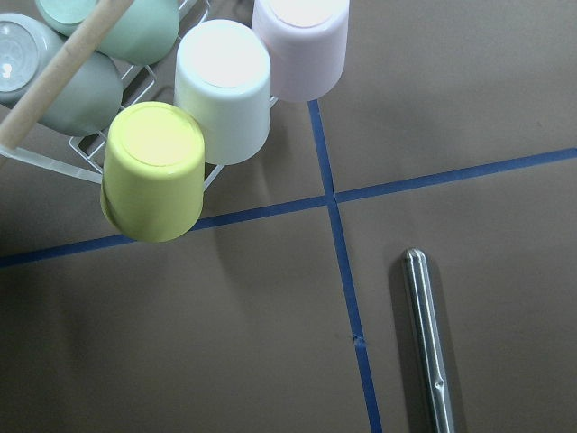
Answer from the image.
**Where along the depth axis is point column 560, row 395, counting from the camera (centimeters)? Number only.**
37.6

**Which is closer: point column 100, row 32, point column 426, row 340?**
point column 100, row 32

**Say the depth of point column 6, row 287. Measure in centimeters. Number only.**
40.9

**Please determine how far apart point column 522, row 390 and point column 560, row 395 are. Measure in centimeters. Number only.**
3.4

